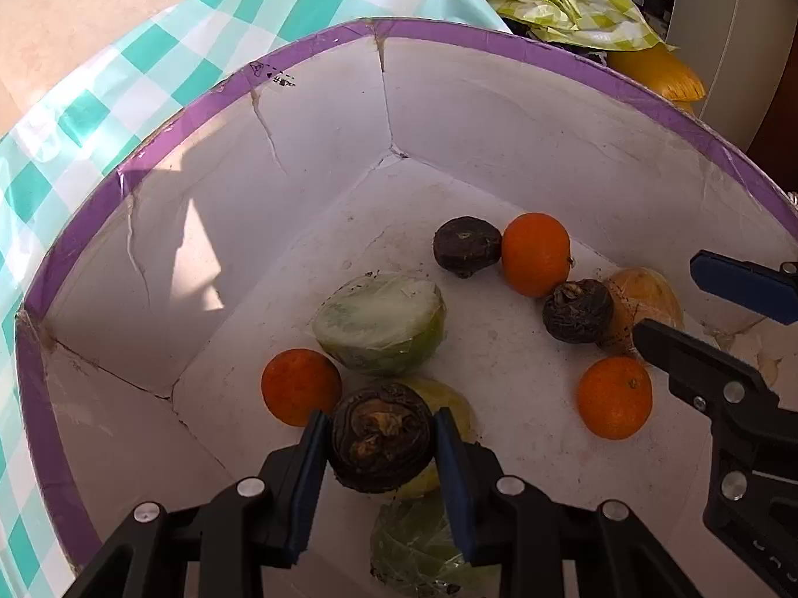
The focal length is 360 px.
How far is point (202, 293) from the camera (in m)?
0.184
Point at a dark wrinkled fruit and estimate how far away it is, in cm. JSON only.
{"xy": [380, 444], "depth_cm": 10.4}
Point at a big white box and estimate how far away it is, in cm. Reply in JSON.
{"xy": [325, 153], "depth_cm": 20.6}
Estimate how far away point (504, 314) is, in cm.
19.0
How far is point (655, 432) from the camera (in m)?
0.151
